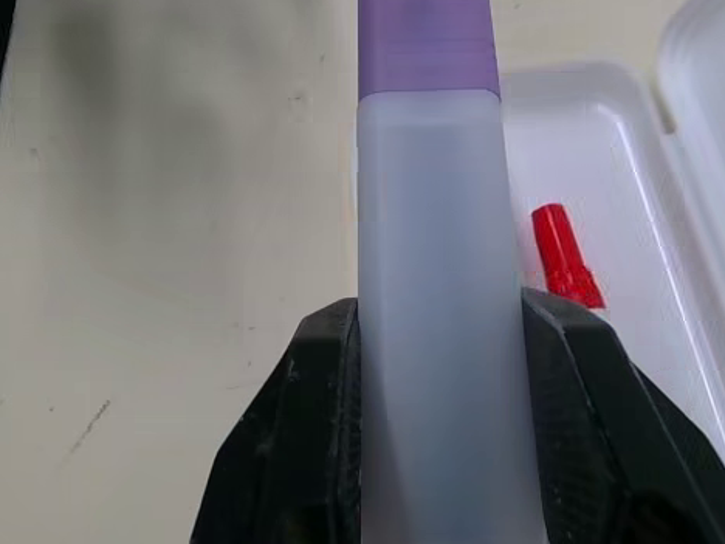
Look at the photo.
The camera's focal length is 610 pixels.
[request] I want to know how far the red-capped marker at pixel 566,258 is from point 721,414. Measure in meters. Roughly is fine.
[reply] 0.06 meters
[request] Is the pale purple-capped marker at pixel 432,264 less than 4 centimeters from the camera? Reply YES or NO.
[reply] NO
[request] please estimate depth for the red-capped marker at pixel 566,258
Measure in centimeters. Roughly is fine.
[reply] 17 centimeters
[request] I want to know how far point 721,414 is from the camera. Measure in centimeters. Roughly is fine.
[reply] 15 centimeters
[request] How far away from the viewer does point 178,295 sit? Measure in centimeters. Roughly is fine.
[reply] 18 centimeters
